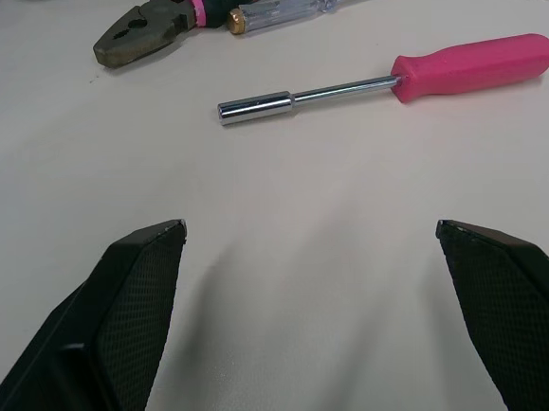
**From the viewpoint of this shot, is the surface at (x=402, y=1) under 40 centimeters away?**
yep

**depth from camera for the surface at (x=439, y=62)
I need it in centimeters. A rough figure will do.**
roughly 18 centimeters

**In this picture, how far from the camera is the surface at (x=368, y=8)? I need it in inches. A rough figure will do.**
roughly 9 inches

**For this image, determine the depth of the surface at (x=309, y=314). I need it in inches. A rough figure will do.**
roughly 5 inches

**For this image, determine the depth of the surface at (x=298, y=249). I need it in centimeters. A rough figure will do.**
roughly 13 centimeters

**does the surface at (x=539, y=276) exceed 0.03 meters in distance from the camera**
yep

